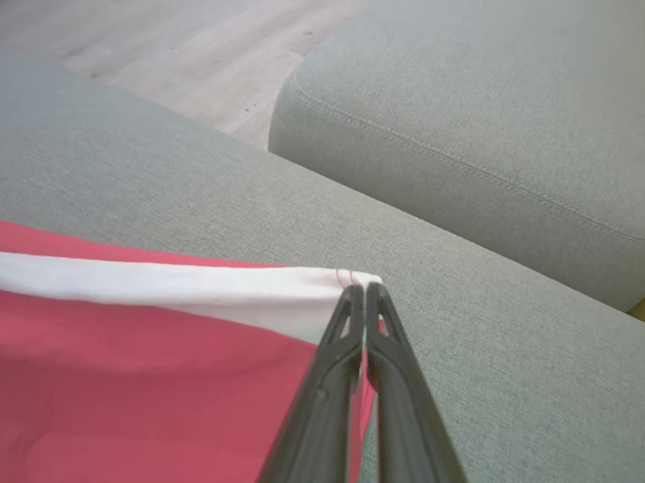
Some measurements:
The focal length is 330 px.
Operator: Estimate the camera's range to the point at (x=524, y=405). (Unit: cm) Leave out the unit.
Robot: 18.2
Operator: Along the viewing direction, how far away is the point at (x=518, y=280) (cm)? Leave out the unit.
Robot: 24.8
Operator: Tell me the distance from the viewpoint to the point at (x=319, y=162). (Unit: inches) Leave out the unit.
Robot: 18.5
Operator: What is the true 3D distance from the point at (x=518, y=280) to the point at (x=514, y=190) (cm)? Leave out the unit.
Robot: 15.8
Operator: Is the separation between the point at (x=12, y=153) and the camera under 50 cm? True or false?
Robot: true
